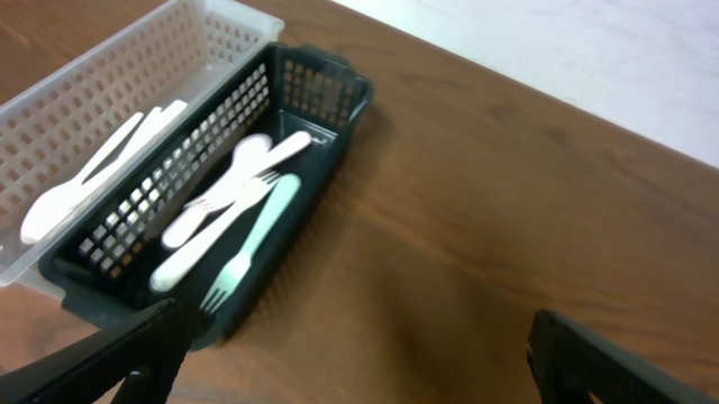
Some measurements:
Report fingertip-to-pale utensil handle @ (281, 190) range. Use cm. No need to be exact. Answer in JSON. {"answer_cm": 29}
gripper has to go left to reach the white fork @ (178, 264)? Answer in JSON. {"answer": true}
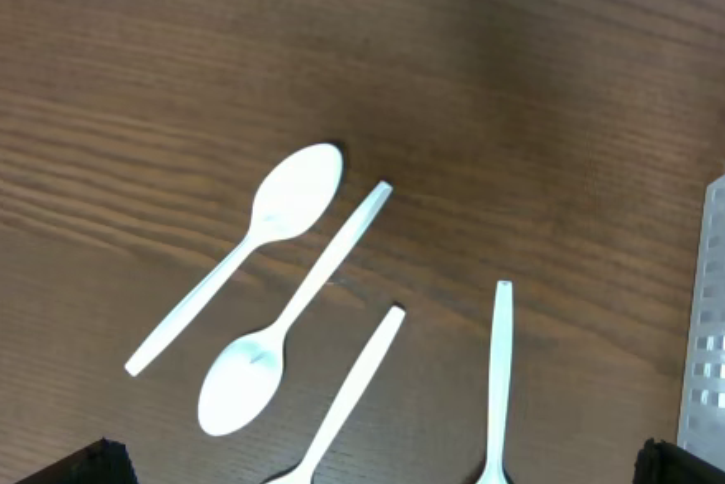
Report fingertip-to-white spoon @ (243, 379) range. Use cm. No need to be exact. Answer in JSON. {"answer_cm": 21}
